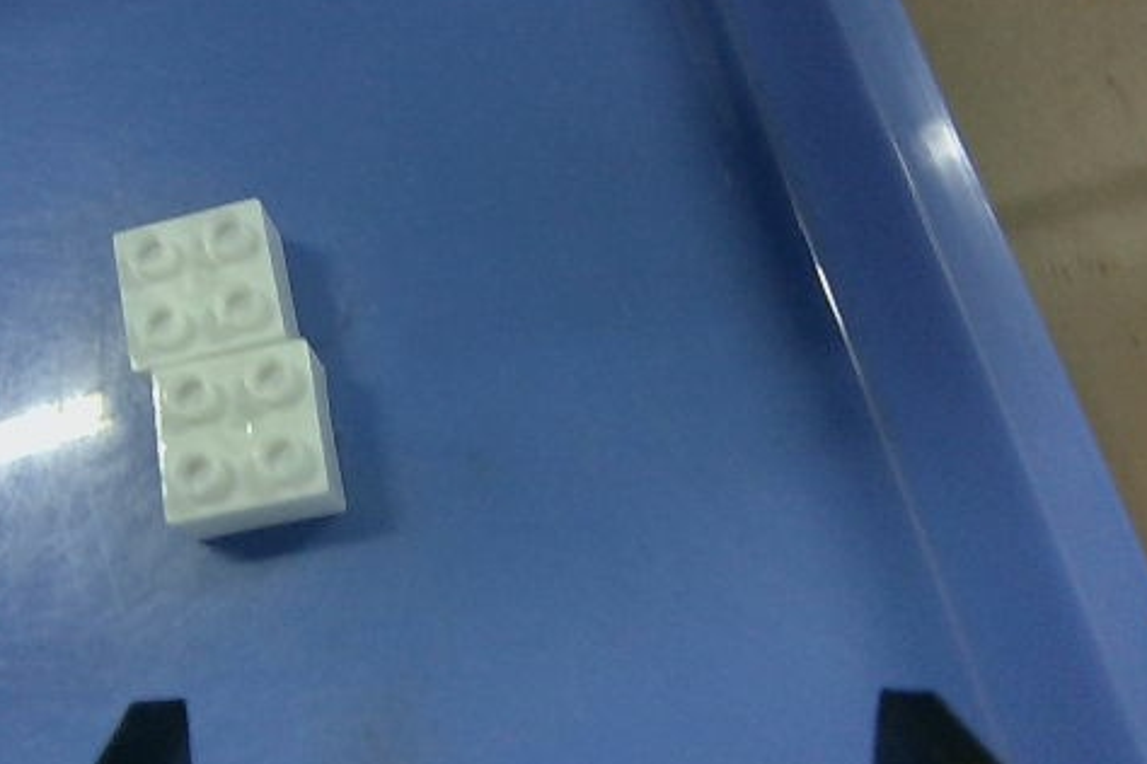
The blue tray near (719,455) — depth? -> 9.0 in
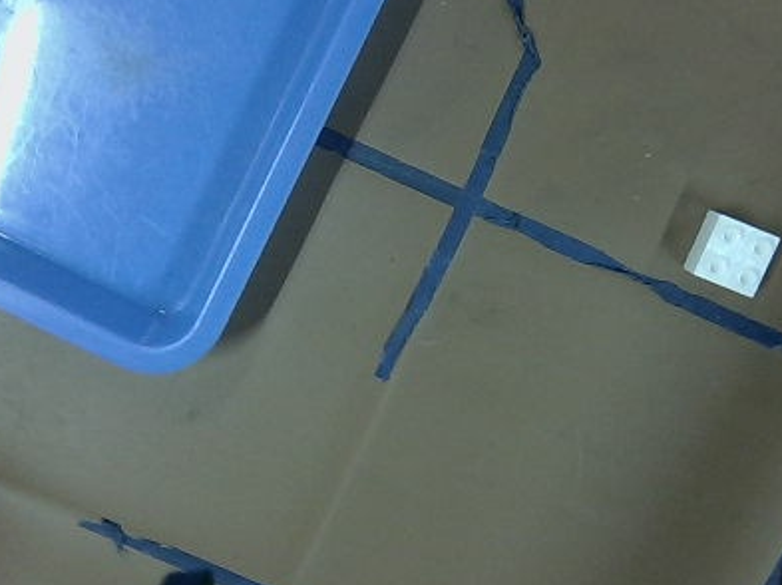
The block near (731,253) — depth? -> 17.4 in
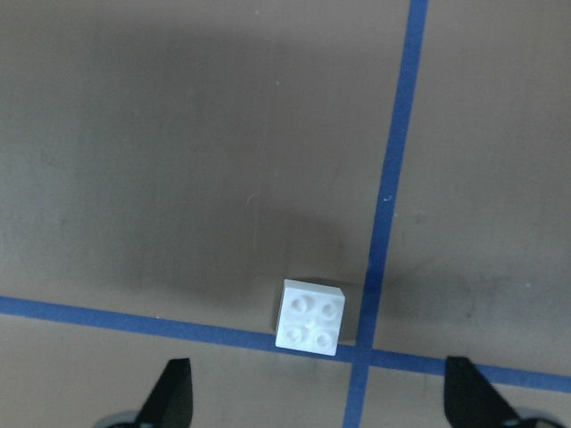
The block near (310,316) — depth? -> 8.5 in
